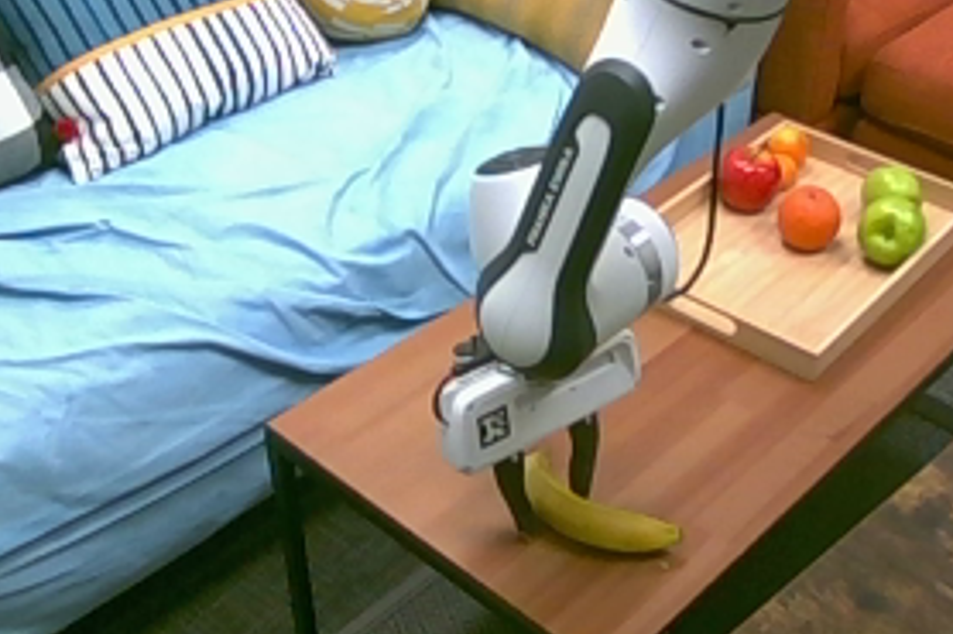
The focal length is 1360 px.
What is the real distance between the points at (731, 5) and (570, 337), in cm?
26.0
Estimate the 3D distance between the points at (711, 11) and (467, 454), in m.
0.44
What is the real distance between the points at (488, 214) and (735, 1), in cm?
29.0
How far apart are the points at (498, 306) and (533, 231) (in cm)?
6.6
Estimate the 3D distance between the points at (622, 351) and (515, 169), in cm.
22.4
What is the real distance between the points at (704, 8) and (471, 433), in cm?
42.2
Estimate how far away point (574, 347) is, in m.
0.98
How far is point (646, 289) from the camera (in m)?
1.03
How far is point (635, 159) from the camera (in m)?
0.91
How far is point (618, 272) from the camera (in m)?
1.01
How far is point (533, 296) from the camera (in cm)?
97.2
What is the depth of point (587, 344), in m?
0.98
